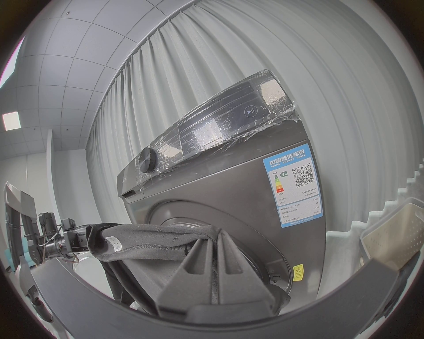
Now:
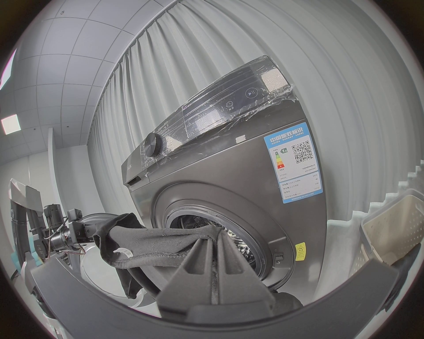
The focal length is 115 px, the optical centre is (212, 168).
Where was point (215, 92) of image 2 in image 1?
[213, 109]
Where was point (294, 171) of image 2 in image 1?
[294, 195]
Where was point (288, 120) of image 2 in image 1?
[290, 141]
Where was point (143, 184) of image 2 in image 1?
[137, 198]
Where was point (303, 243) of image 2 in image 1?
[301, 265]
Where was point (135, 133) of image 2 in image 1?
[134, 142]
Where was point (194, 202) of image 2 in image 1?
[189, 221]
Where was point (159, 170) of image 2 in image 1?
[154, 186]
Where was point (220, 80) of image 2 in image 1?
[218, 96]
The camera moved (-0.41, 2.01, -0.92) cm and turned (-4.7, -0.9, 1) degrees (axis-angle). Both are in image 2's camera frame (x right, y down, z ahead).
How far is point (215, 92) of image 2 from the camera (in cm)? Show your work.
In image 1: (213, 109)
Lens distortion: too large to triangulate
Estimated depth ≈ 17.5 cm
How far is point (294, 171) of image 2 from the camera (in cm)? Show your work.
In image 1: (294, 195)
Lens distortion: too large to triangulate
Estimated depth ≈ 14.8 cm
